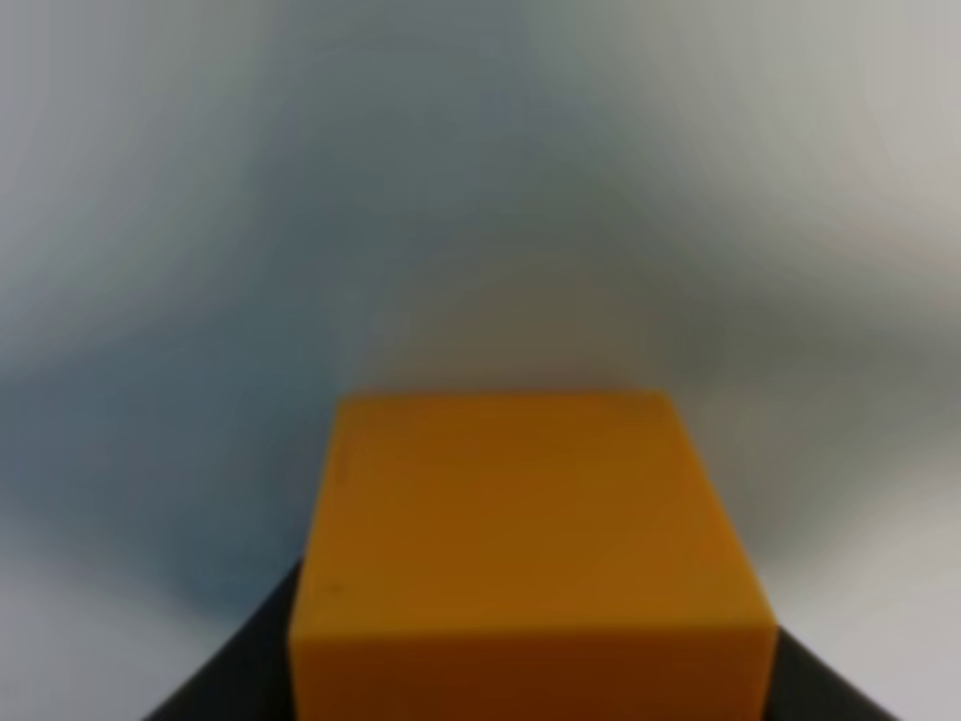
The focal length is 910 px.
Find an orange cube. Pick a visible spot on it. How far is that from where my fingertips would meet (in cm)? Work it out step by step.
Where the fingertips would meet: at (513, 588), depth ~ 12.4 cm
Orange cube: at (526, 558), depth ~ 8.2 cm
Ahead = object depth - fingertip depth = 8.2 - 12.4 = -4.2 cm
Right of the fingertips ~ 0.0 cm
Down from the fingertips ~ -1.3 cm
Straight-line distance = sqrt(ahead**2 + right**2 + down**2) = sqrt((-4.2)**2 + 0.0**2 + (-1.3)**2) = 4.4 cm
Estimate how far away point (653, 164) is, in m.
0.099
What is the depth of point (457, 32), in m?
0.090
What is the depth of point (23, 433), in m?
0.109
